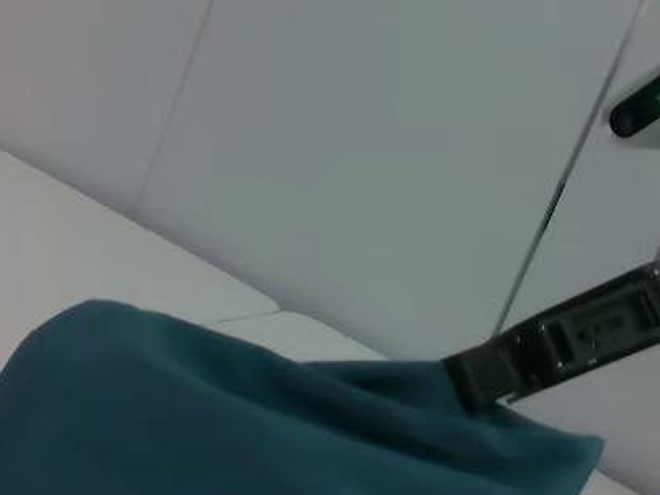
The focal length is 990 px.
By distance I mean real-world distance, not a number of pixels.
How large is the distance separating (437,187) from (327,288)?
0.141 meters

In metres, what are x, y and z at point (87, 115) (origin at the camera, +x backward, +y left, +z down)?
(-1.023, 0.249, -0.136)

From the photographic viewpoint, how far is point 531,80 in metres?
0.838

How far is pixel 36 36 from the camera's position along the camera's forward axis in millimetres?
1044

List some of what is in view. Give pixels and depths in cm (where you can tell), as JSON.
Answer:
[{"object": "raised shirt", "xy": [234, 466]}, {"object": "pale panelled wall", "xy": [316, 59], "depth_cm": 91.7}]

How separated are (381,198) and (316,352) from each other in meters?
0.160

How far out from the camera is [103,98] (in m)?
1.014

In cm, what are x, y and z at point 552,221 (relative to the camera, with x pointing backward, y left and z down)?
(-83.8, -18.8, -2.2)

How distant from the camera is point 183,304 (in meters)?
0.810

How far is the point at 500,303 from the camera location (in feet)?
2.819

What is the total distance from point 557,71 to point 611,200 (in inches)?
4.60

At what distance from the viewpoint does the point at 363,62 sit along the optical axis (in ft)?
2.943

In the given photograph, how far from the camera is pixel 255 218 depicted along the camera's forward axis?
0.949 m

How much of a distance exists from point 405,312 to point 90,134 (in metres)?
0.382

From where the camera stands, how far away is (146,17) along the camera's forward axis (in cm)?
98.9

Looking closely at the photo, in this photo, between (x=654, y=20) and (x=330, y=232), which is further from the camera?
(x=330, y=232)
